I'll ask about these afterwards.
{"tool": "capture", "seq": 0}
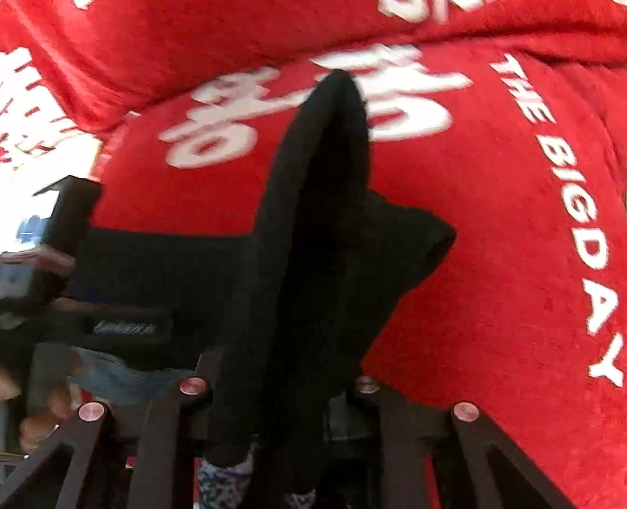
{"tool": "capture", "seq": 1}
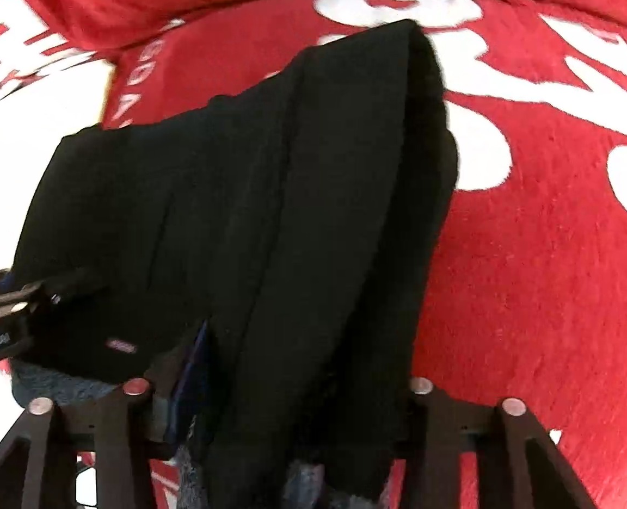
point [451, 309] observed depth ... 17.2 cm.
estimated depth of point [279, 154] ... 12.9 cm.
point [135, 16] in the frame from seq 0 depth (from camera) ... 34.6 cm.
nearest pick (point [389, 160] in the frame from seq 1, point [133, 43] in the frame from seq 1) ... Point [389, 160] in the frame from seq 1.
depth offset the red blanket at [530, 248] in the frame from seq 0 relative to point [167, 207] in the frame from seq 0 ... -14.0 cm.
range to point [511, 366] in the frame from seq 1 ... 15.9 cm.
